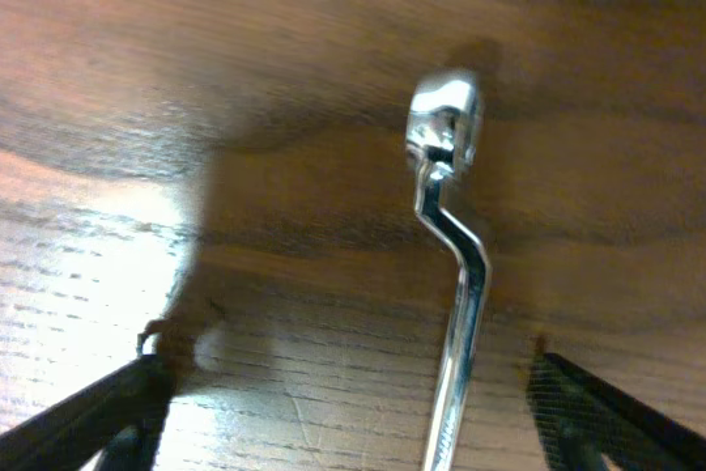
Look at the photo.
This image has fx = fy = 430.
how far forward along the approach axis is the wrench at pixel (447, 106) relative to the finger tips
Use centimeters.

0.8 centimeters

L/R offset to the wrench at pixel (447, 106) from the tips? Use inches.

0.7 inches to the right

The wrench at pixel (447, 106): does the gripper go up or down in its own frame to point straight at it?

up

